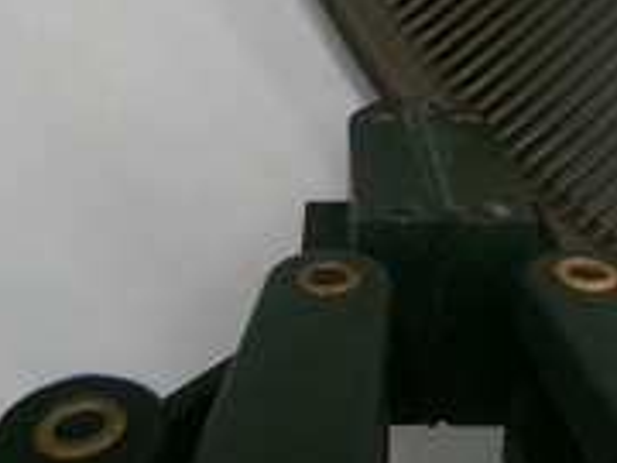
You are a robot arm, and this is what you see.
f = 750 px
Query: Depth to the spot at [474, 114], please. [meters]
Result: 0.095
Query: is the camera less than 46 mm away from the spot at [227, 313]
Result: Nope.
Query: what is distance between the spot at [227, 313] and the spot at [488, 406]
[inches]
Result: 1.8
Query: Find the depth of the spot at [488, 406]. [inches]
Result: 3.2
